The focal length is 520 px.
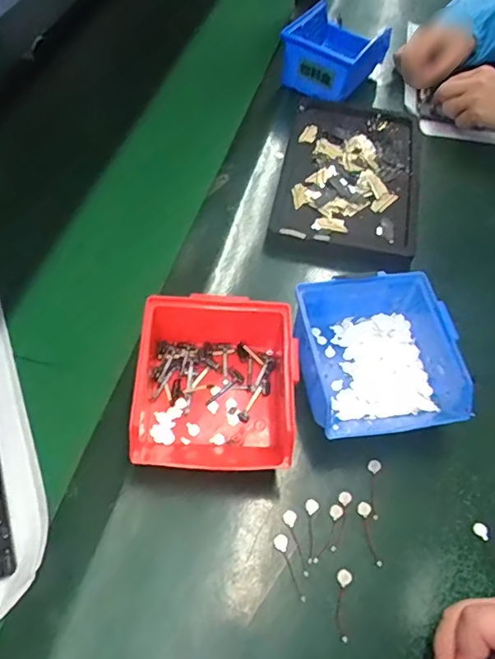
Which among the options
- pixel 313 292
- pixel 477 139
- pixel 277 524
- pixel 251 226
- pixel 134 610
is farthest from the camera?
pixel 477 139

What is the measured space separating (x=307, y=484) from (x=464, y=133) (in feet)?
1.615

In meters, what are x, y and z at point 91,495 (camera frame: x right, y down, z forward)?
(-0.119, 0.127, 0.398)

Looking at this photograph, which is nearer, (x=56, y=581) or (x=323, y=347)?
(x=56, y=581)

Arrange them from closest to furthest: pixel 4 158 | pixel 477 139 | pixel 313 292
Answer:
1. pixel 313 292
2. pixel 477 139
3. pixel 4 158

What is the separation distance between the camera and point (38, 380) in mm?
480

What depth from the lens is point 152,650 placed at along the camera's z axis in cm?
35.3

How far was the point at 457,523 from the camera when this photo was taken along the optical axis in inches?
16.03

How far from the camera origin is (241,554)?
15.26 inches

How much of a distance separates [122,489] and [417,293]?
0.983ft

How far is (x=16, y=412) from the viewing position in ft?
1.467

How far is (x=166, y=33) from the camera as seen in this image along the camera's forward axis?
124.3 cm

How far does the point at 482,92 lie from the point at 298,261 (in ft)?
0.967

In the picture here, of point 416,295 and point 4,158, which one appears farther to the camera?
point 4,158

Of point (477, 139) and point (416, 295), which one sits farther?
point (477, 139)

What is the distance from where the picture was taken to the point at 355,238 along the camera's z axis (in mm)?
548

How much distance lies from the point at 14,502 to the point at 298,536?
222 millimetres

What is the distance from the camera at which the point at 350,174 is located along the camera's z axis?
0.602m

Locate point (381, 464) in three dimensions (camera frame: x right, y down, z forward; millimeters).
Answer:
(110, 111, 427)

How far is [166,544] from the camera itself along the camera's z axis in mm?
385

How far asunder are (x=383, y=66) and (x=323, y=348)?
475 millimetres

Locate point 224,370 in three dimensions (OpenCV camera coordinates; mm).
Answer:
(-21, 37, 467)

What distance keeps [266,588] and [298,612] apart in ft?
0.089
